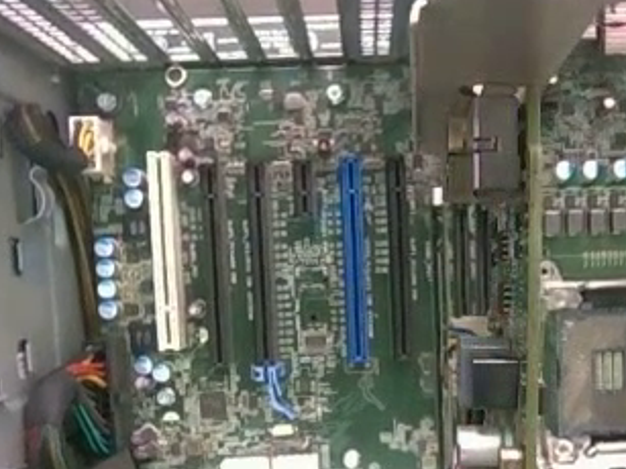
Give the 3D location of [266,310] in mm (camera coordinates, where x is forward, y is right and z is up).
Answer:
(366, -21, -35)

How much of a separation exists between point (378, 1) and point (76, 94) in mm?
154

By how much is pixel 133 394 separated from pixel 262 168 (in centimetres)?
11.6

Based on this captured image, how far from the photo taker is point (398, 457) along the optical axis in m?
0.359

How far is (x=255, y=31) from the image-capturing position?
13.05 inches

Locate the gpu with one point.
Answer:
(531,414)

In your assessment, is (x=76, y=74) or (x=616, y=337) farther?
(x=76, y=74)

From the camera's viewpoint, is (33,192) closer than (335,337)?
Yes

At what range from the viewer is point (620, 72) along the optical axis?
1.181ft

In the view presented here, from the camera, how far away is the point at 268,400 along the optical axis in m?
0.365

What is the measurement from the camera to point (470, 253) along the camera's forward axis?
35.9cm

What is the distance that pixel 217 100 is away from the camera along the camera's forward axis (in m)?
0.374

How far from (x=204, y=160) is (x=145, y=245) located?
46 mm

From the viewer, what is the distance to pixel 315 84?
372 mm

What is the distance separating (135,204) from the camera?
0.367 metres

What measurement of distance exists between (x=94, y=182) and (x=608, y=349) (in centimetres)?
24.3

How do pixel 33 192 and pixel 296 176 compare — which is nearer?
pixel 33 192

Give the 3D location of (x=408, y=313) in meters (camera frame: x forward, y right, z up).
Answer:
(0.361, 0.043, -0.035)
